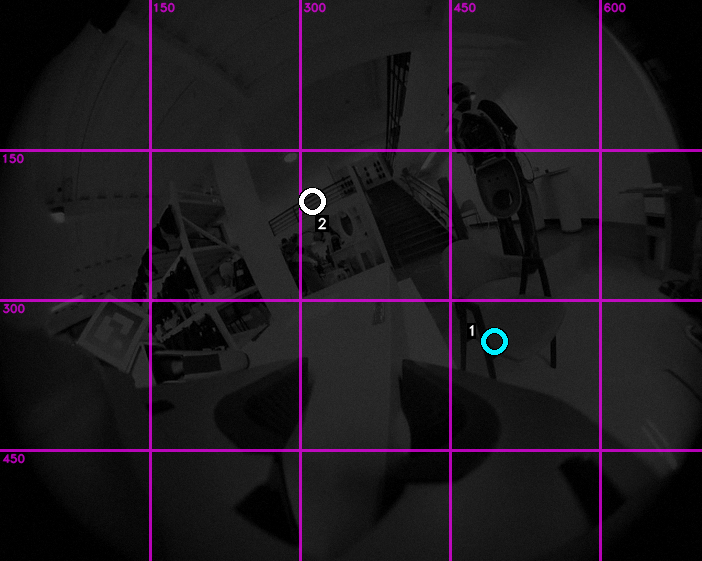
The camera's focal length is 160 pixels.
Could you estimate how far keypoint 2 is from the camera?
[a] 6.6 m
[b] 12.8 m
[a] 6.6 m
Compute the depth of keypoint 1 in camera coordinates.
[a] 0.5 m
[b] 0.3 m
[a] 0.5 m
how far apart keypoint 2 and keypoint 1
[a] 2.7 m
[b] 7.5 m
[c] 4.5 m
[b] 7.5 m
